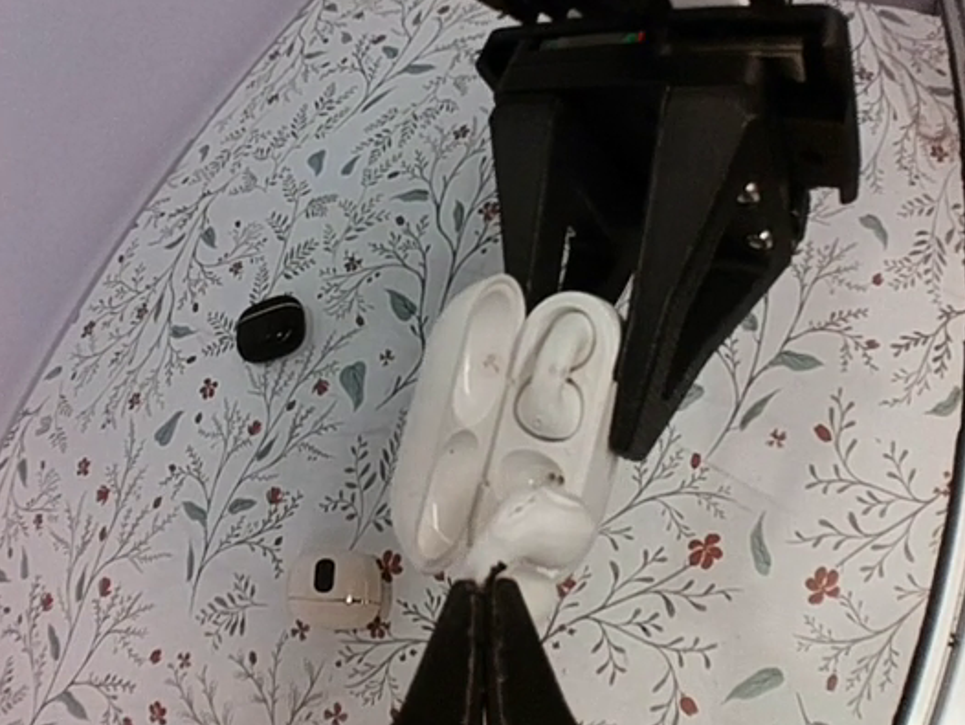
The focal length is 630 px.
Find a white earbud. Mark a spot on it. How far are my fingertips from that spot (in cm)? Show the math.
Where the fingertips would meet: at (485, 602), depth ≈ 9.4 cm
White earbud: at (551, 404), depth ≈ 12.6 cm
Forward = object depth - fingertip depth = 12.6 - 9.4 = 3.2 cm
Right of the fingertips ≈ 1.4 cm
Down from the fingertips ≈ -2.7 cm
Straight-line distance = √(forward² + right² + down²) = √(3.2² + 1.4² + (-2.7)²) = 4.4 cm
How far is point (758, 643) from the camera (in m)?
0.244
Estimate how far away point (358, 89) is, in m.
0.572
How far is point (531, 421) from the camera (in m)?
0.128
